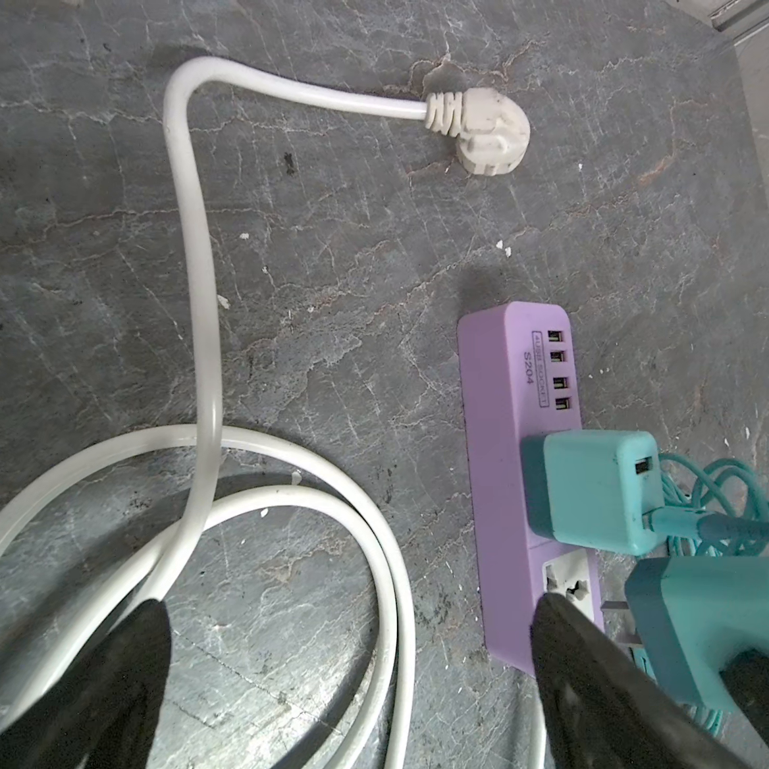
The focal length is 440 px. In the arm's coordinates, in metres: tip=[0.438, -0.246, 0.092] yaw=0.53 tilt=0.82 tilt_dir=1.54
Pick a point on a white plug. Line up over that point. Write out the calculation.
White plug: pixel (479, 116)
Where the gripper would land: (244, 564)
Error right in the image ≈ 0.087 m
Error up in the image ≈ 0.178 m
Image right, in the arm's axes = (cos(yaw), sin(yaw)) = (cos(0.53), sin(0.53)) = (0.863, 0.506)
Image up, in the arm's axes = (-sin(yaw), cos(yaw)) = (-0.506, 0.863)
Move = error right × image right + error up × image up = 0.087 × (0.863, 0.506) + 0.178 × (-0.506, 0.863) = (-0.015, 0.198) m
Target = tip + move = (0.438, -0.246) + (-0.015, 0.198) = (0.423, -0.048) m
Distance to move = √((-0.015)² + 0.198²) = 0.199 m
Lined up already (within 0.02 m)? 0.199 ≥ 0.02, so no
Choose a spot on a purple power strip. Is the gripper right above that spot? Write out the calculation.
Purple power strip: pixel (519, 376)
Where the gripper would land: (244, 564)
Error right in the image ≈ 0.114 m
Error up in the image ≈ 0.070 m
Image right, in the arm's axes = (cos(yaw), sin(yaw)) = (cos(0.53), sin(0.53)) = (0.863, 0.506)
Image up, in the arm's axes = (-sin(yaw), cos(yaw)) = (-0.506, 0.863)
Move = error right × image right + error up × image up = 0.114 × (0.863, 0.506) + 0.070 × (-0.506, 0.863) = (0.063, 0.118) m
Target = tip + move = (0.438, -0.246) + (0.063, 0.118) = (0.501, -0.128) m
Distance to move = √(0.063² + 0.118²) = 0.134 m
Lined up (within 0.02 m)? 0.134 ≥ 0.02, so no
